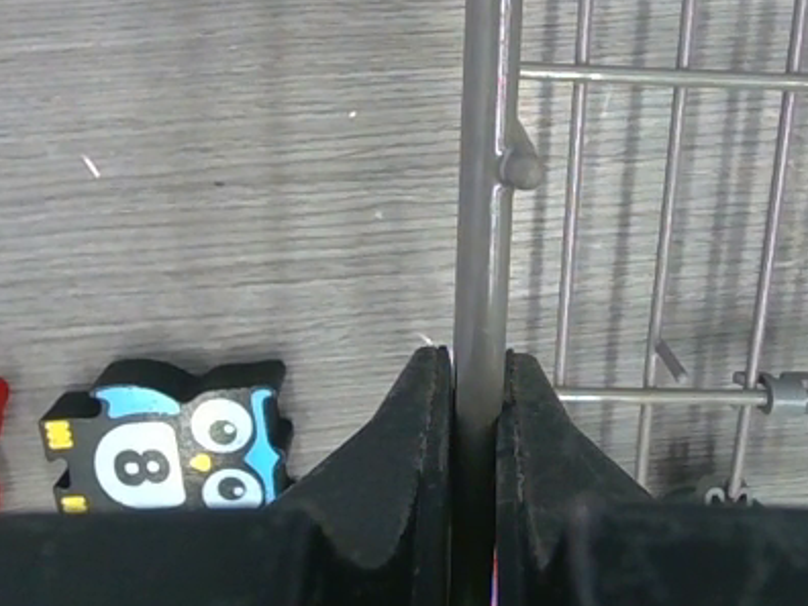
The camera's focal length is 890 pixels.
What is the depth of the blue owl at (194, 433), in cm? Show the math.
Actual span ~ 7.1 cm
Edge pixels: (41, 437), (290, 431)
Span in the image = sqrt((290 - 41)**2 + (437 - 431)**2) = 249 px
Distance = focal length * actual span / span in the image = 890 * 7.1 / 249 = 25.4 cm
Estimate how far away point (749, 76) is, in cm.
24.7
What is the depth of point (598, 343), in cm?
27.8
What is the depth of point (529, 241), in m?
0.27
